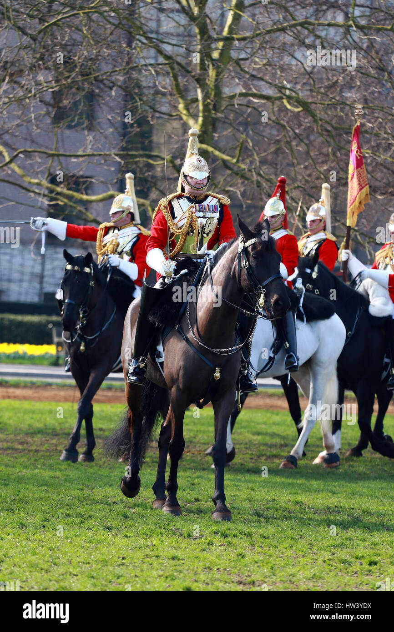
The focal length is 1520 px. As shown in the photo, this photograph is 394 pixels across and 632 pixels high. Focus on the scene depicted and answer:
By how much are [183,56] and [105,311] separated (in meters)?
9.02

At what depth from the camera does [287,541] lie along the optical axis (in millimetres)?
11297

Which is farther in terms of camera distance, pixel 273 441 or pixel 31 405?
pixel 31 405

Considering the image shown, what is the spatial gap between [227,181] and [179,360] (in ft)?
76.9

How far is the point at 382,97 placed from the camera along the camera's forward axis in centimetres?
3222

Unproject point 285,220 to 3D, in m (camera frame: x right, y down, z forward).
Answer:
(1.06, -1.15, 18.28)

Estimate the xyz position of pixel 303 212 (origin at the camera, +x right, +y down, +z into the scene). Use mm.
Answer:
(1981, -1939, 28375)

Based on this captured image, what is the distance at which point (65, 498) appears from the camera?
13.7 meters

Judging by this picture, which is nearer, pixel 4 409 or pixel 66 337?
pixel 66 337

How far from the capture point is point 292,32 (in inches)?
976

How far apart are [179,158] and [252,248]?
1980cm

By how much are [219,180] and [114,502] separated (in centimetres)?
2613

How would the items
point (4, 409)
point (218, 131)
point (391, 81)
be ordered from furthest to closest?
point (218, 131) > point (4, 409) > point (391, 81)

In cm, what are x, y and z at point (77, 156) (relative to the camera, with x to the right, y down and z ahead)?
(-204, -272, 2591)

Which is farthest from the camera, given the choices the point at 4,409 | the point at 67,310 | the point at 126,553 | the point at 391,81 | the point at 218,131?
the point at 218,131

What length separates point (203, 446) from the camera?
2153 cm

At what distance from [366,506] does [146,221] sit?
30.4 m

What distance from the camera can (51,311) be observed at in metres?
51.9

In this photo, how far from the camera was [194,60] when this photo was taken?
25172 mm

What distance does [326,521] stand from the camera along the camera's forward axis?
12.8 m

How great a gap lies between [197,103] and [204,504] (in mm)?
15760

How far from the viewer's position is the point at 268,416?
2892 centimetres

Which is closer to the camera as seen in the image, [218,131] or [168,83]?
[168,83]
